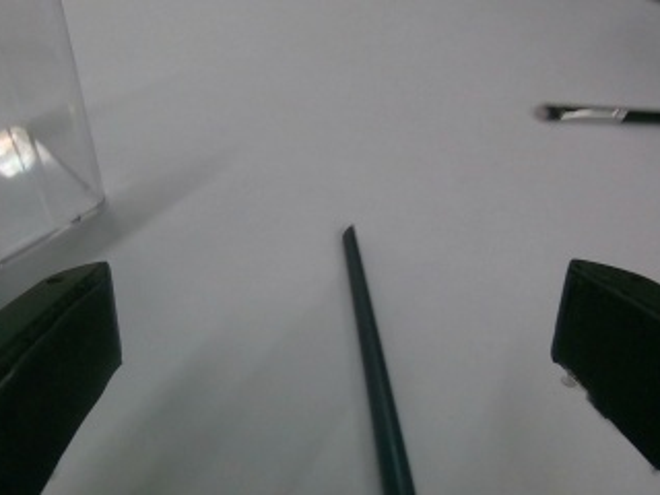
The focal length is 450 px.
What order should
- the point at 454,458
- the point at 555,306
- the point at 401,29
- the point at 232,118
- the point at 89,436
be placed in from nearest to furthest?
the point at 89,436 → the point at 454,458 → the point at 555,306 → the point at 232,118 → the point at 401,29

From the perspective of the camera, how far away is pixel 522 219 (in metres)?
0.204

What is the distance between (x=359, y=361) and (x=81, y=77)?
0.175 meters

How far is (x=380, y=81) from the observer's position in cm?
24.5

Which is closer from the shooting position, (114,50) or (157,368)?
(157,368)

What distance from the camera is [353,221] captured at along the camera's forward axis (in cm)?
18.0

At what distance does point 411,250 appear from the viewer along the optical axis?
0.585ft

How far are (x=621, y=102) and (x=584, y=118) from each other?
4.1cm

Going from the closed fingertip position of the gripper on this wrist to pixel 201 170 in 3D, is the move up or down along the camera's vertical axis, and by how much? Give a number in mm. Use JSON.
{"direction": "up", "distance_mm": 39}

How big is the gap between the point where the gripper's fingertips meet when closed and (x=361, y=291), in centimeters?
4.7

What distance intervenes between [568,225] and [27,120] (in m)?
0.213

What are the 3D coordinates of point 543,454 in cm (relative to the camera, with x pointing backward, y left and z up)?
(-14.1, -6.5, -6.3)

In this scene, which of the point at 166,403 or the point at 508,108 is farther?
the point at 508,108

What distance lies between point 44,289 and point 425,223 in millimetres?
148

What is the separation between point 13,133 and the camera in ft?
0.391

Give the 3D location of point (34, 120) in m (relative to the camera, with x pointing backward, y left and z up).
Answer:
(-0.123, 0.086, 0.037)

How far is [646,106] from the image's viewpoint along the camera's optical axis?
0.955ft

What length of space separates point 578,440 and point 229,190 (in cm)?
14.7

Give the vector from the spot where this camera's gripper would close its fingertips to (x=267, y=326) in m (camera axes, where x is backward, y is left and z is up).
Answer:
(-0.030, 0.020, -0.018)

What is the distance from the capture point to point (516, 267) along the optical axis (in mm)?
186

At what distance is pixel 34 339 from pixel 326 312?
0.102m

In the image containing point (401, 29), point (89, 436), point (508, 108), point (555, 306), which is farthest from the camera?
point (401, 29)

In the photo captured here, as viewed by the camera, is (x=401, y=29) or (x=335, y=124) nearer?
(x=335, y=124)

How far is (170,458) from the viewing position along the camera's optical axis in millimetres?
115

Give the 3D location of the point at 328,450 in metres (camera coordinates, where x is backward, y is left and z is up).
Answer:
(-0.126, 0.000, -0.057)

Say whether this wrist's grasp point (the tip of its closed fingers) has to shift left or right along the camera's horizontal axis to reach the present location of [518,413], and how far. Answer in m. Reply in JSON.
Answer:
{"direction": "right", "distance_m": 0.060}

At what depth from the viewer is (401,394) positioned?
142mm
